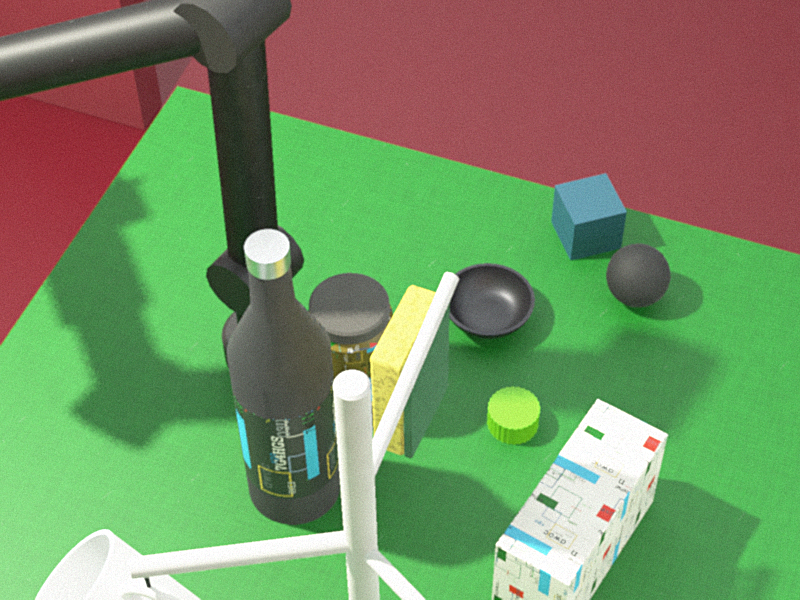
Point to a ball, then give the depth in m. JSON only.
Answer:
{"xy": [638, 275], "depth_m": 1.351}

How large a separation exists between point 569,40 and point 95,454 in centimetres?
170.6

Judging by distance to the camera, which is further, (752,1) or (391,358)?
(752,1)

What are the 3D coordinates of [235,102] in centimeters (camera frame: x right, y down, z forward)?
(-11.5, -13.9, 109.1)

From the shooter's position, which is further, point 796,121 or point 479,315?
point 796,121

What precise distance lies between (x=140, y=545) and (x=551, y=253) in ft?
1.515

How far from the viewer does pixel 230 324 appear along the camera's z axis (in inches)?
52.77

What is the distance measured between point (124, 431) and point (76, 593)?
0.739ft

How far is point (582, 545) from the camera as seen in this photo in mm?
1129

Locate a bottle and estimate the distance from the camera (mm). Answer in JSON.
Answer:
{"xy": [283, 392], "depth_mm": 1112}

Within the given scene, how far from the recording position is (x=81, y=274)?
1423mm

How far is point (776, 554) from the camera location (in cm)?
123.5

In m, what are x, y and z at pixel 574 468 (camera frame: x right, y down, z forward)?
(0.131, 0.127, 1.170)

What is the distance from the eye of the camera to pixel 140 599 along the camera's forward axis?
104.9cm

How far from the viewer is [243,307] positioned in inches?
49.71

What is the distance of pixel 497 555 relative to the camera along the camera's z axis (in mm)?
1141

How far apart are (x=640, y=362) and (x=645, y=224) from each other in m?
0.161

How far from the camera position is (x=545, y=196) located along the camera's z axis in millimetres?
1477

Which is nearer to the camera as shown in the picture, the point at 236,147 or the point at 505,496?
the point at 236,147
